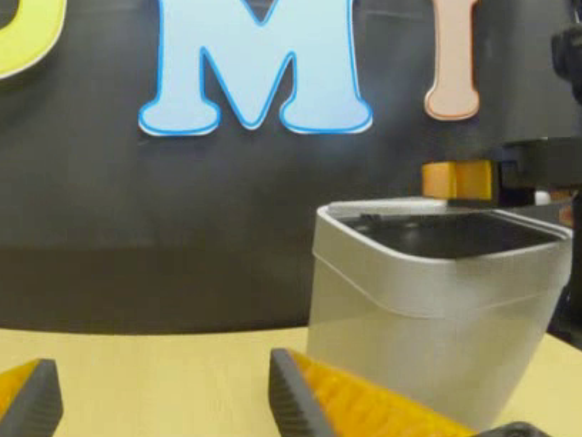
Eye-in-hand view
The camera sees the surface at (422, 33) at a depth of 846 millimeters.
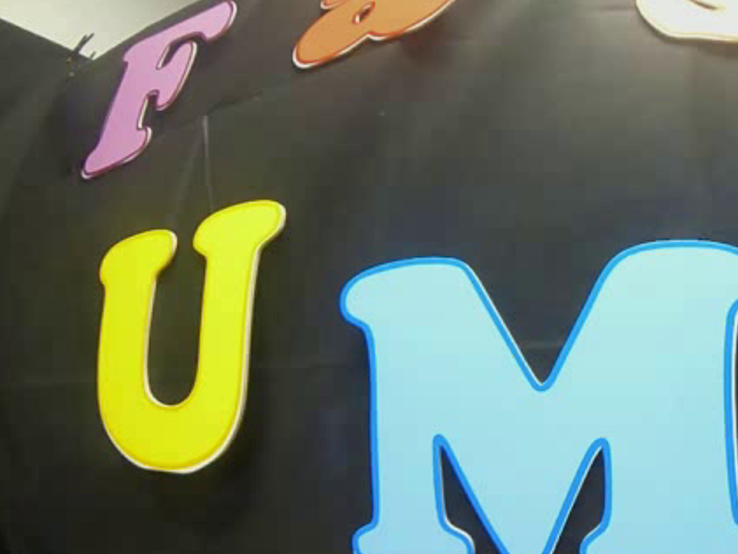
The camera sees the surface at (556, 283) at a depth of 420 millimeters.
